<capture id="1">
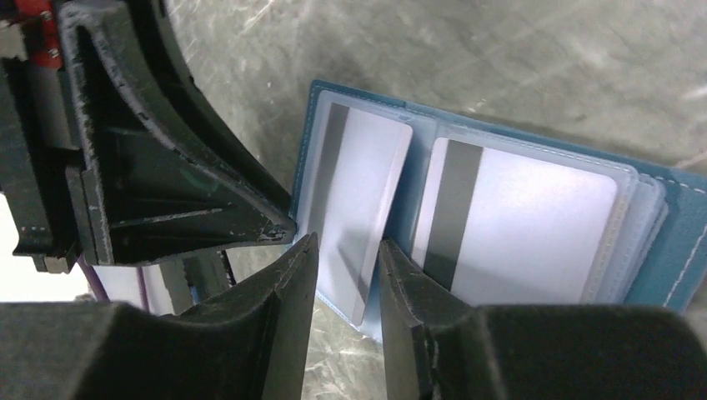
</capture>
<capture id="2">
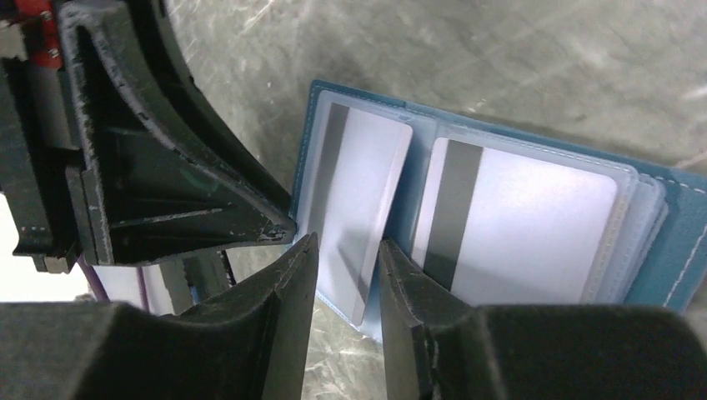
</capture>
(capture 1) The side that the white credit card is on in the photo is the right.
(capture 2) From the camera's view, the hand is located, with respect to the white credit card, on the left.
